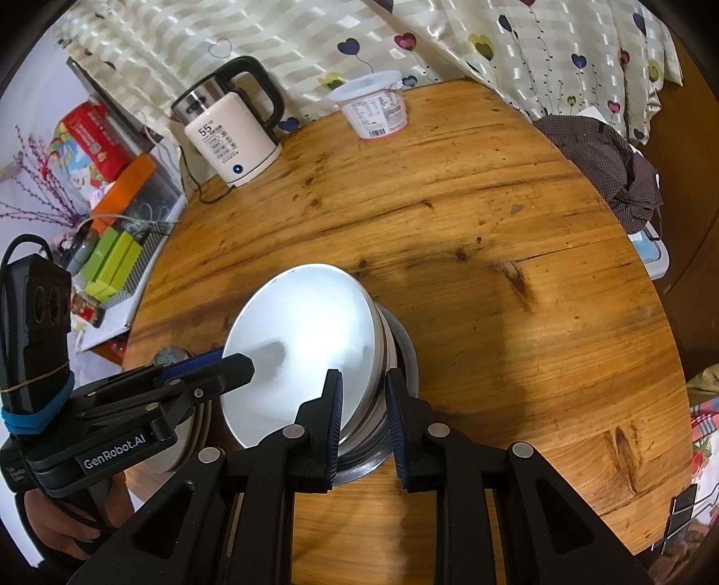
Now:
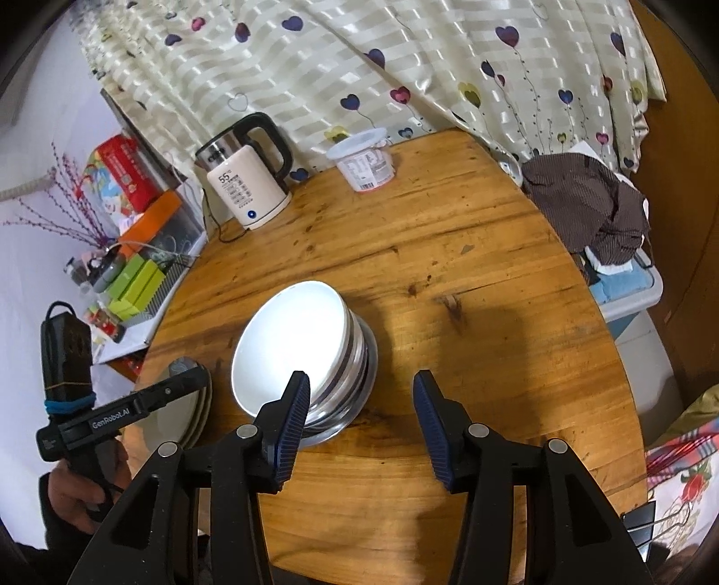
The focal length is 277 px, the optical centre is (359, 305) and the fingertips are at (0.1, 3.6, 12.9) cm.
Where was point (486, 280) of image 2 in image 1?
[545, 247]
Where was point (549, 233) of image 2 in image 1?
[598, 200]
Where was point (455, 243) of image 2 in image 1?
[501, 200]
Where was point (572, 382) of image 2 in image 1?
[640, 368]
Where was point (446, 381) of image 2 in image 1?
[521, 367]
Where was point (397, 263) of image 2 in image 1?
[434, 220]
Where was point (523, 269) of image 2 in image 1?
[581, 238]
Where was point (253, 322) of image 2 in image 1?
[251, 305]
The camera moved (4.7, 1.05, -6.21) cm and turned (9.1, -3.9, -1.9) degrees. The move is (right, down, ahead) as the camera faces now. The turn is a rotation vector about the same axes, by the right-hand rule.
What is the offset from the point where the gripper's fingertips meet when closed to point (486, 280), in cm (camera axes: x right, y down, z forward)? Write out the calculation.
Same point in image 1: (545, 247)
Lens distortion: too large to triangulate
Depth ≈ 24.4 cm
Right of the camera ≈ 12.2 cm
Down from the camera ≈ -2.4 cm
Offset = (right, down, depth) - fingertips = (12.2, -2.4, 24.4) - (0.1, 3.6, 12.9) = (12.1, -6.0, 11.5) cm
Would the fingertips close on that exact spot? no
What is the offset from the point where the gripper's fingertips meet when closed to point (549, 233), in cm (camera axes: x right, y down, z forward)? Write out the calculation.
Same point in image 1: (598, 200)
Lens distortion: too large to triangulate
Depth ≈ 24.0 cm
Right of the camera ≈ 20.6 cm
Down from the camera ≈ -7.8 cm
Offset = (right, down, depth) - fingertips = (20.6, -7.8, 24.0) - (0.1, 3.6, 12.9) = (20.5, -11.4, 11.1) cm
Would the fingertips close on that exact spot? no
